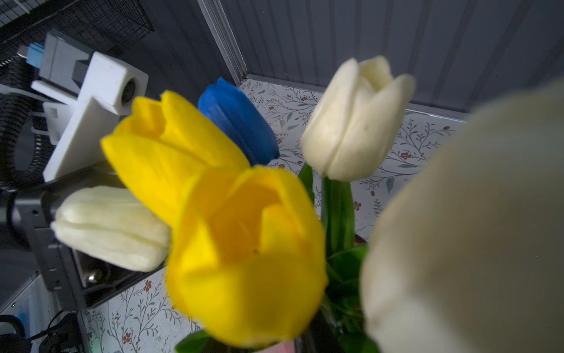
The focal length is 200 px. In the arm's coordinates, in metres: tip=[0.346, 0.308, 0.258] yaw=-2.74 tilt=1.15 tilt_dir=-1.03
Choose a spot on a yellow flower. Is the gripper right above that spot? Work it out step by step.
Yellow flower: at (247, 276)
Going straight down, the gripper lands at: (323, 321)
Error right in the image ~ 0.007 m, ignoring height (the point only appears left of the landing spot because of the viewpoint)
Error up in the image ~ -0.006 m, ignoring height (the point only appears above the landing spot because of the viewpoint)
Image right, in the arm's axes = (cos(yaw), sin(yaw)) = (cos(-2.74), sin(-2.74)) = (-0.920, -0.391)
Image up, in the arm's axes = (-sin(yaw), cos(yaw)) = (0.391, -0.920)
Move = error right * image right + error up * image up = 0.007 * (-0.920, -0.391) + (-0.006) * (0.391, -0.920) = (-0.009, 0.003) m
New position = tip + move = (0.346, 0.308) + (-0.009, 0.003) = (0.337, 0.311) m
Length of the move = sqrt((-0.009)**2 + 0.003**2) = 0.009 m
Lined up (within 0.02 m)? 0.009 < 0.02, so yes
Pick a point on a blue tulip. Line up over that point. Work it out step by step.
Blue tulip: at (224, 103)
Going straight down, the gripper lands at: (323, 321)
Error right in the image ~ -0.004 m
Error up in the image ~ 0.053 m
Image right, in the arm's axes = (cos(yaw), sin(yaw)) = (cos(-2.74), sin(-2.74)) = (-0.920, -0.391)
Image up, in the arm's axes = (-sin(yaw), cos(yaw)) = (0.391, -0.920)
Move = error right * image right + error up * image up = -0.004 * (-0.920, -0.391) + 0.053 * (0.391, -0.920) = (0.024, -0.047) m
New position = tip + move = (0.346, 0.308) + (0.024, -0.047) = (0.370, 0.261) m
Length of the move = sqrt(0.024**2 + (-0.047)**2) = 0.053 m
Already lined up (within 0.02 m)? 0.053 >= 0.02, so no
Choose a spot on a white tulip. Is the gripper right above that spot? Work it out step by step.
White tulip: at (357, 115)
Going straight down, the gripper lands at: (323, 321)
Error right in the image ~ 0.047 m
Error up in the image ~ 0.041 m
Image right, in the arm's axes = (cos(yaw), sin(yaw)) = (cos(-2.74), sin(-2.74)) = (-0.920, -0.391)
Image up, in the arm's axes = (-sin(yaw), cos(yaw)) = (0.391, -0.920)
Move = error right * image right + error up * image up = 0.047 * (-0.920, -0.391) + 0.041 * (0.391, -0.920) = (-0.027, -0.056) m
New position = tip + move = (0.346, 0.308) + (-0.027, -0.056) = (0.319, 0.252) m
Length of the move = sqrt((-0.027)**2 + (-0.056)**2) = 0.062 m
Lined up (within 0.02 m)? 0.062 >= 0.02, so no
